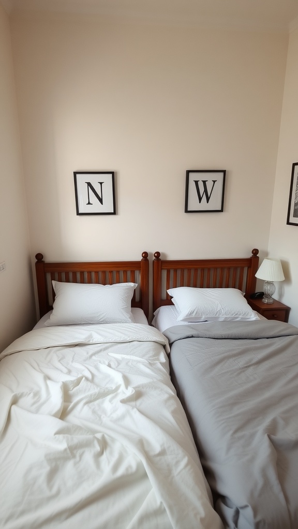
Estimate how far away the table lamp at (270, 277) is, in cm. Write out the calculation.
Edge pixels: (262, 261), (272, 303)
Actual span: about 35.9 cm
Apparent span = sqrt((272 - 262)^2 + (303 - 261)^2) = 43 px
Focal length: about 290 px
Distance from the camera = focal length * actual span / apparent span = 290 * 35.9 / 43 = 242.1 cm
